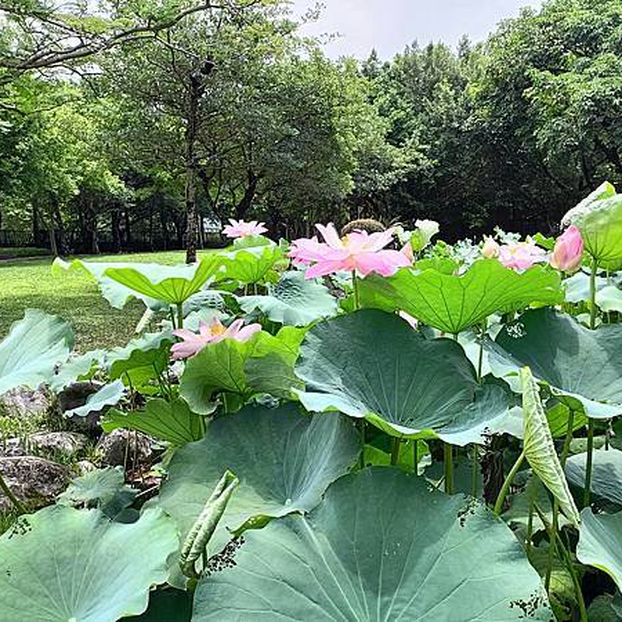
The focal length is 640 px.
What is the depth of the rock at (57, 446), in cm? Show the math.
Edge pixels: (26, 441), (87, 444)
Actual size ≈ 25.4 cm
Size in pixels = √((87 - 26)² + (444 - 441)²) = 61 px
Depth = focal length × actual size / size in pixels = 640 × 25.4 / 61 = 266.5 cm
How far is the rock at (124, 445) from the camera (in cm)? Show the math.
Edge pixels: (96, 447), (153, 451)
Actual size ≈ 22.0 cm
Size in pixels = √((153 - 96)² + (451 - 447)²) = 57 px
Depth = focal length × actual size / size in pixels = 640 × 22.0 / 57 = 247.0 cm
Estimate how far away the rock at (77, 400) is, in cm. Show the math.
Edge pixels: (89, 381), (89, 437)
Actual size ≈ 26.6 cm
Size in pixels = 437 - 381 = 56 px
Depth = focal length × actual size / size in pixels = 640 × 26.6 / 56 = 304.0 cm
